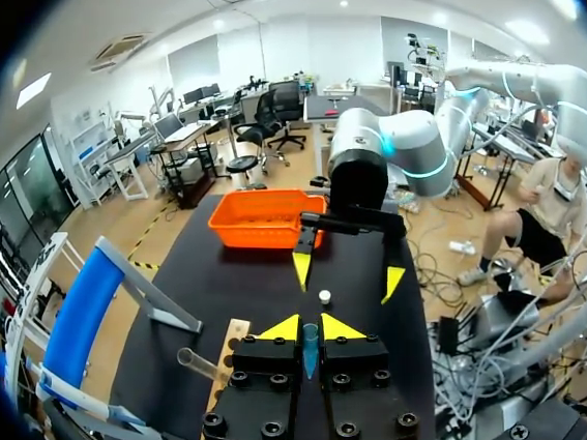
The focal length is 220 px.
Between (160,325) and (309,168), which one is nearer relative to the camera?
(160,325)

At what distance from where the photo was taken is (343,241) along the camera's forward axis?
556 millimetres

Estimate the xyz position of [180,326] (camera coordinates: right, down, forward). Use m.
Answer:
(-0.255, 0.229, 0.399)

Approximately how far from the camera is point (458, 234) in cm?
146.2

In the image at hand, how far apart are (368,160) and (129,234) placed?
268.5cm

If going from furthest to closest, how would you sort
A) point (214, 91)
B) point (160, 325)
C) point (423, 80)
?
1. point (214, 91)
2. point (423, 80)
3. point (160, 325)

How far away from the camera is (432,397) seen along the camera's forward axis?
0.23m

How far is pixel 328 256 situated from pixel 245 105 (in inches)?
145.86

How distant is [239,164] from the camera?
1983mm

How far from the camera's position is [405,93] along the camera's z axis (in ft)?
11.50

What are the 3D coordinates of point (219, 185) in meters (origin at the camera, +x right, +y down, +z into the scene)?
(-0.861, -0.405, 2.461)

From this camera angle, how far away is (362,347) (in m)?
0.08

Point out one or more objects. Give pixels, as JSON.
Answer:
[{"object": "thin clear glass test tube", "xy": [309, 351]}]

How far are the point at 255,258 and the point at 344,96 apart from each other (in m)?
2.47

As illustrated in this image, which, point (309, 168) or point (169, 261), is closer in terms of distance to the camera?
point (169, 261)

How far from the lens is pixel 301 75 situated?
10.922 ft

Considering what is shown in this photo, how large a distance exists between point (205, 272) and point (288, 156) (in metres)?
2.48

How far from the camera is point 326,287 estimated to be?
18.07 inches
